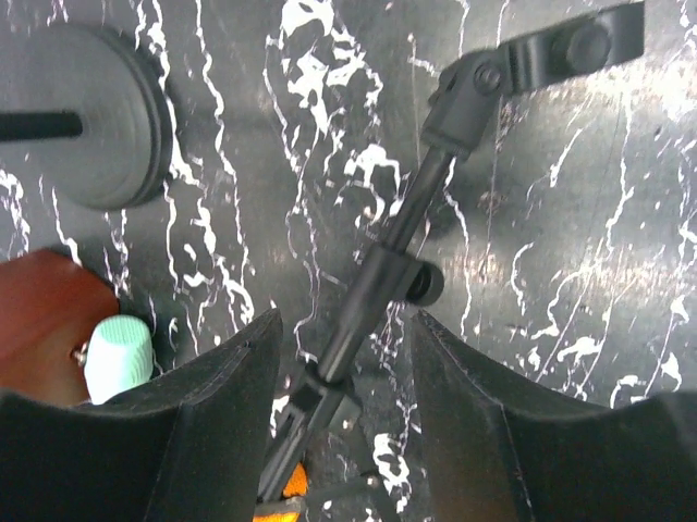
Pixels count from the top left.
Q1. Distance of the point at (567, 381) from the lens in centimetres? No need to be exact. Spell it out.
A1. Twenty-four centimetres.

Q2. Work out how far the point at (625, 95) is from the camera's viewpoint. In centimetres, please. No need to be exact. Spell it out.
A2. Nineteen centimetres.

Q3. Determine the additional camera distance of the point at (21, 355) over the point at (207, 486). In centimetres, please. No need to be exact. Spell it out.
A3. Twenty centimetres.

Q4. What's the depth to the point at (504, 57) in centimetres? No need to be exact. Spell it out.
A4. Sixteen centimetres.

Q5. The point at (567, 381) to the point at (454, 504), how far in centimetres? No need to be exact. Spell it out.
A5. Eighteen centimetres.

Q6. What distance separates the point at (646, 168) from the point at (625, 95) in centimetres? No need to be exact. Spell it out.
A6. Three centimetres.

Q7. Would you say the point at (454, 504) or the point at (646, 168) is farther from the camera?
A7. The point at (646, 168).

